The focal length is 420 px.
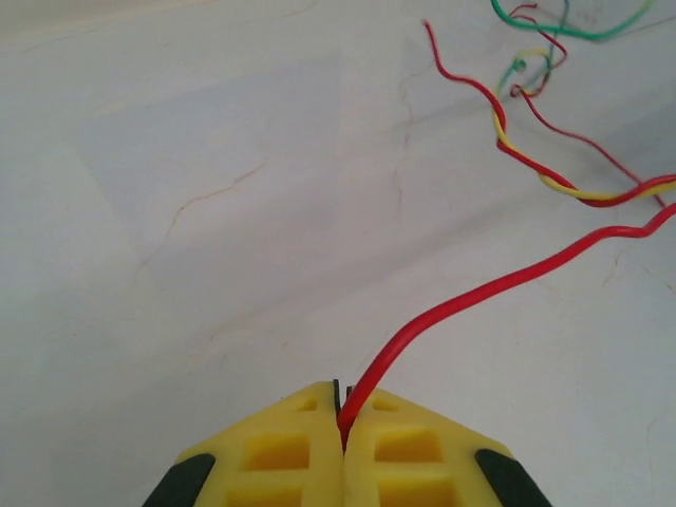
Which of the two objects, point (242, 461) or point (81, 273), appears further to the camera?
point (81, 273)

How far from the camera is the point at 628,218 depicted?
0.303m

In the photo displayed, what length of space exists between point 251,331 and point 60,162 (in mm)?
213

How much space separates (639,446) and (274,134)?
0.314m

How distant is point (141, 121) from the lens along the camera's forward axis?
34.6 cm

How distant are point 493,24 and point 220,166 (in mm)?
362

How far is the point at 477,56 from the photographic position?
42.8 centimetres

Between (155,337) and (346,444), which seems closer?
(346,444)

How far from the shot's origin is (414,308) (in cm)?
25.2

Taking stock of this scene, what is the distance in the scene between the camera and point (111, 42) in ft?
1.370

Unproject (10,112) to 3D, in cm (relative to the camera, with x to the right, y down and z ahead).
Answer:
(-27.7, -11.8, 34.7)

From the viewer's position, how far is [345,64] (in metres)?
0.408

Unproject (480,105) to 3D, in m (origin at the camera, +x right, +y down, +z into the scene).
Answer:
(0.129, -0.135, 0.377)

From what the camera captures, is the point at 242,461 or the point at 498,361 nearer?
the point at 242,461

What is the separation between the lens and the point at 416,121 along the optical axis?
1.179 feet

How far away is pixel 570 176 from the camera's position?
32.6cm

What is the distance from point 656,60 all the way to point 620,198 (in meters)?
0.236

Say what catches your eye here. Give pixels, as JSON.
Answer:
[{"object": "thin red wire", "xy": [476, 296]}]
